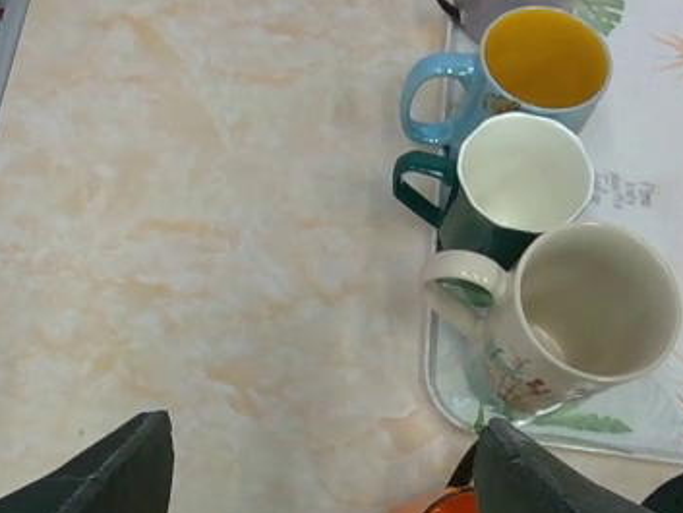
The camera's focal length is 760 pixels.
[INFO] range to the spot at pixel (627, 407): 21.0 inches
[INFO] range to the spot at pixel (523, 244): 18.2 inches
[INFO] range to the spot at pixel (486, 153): 18.9 inches
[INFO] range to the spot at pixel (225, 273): 21.4 inches
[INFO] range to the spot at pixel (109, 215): 21.7 inches
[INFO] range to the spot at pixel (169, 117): 23.4 inches
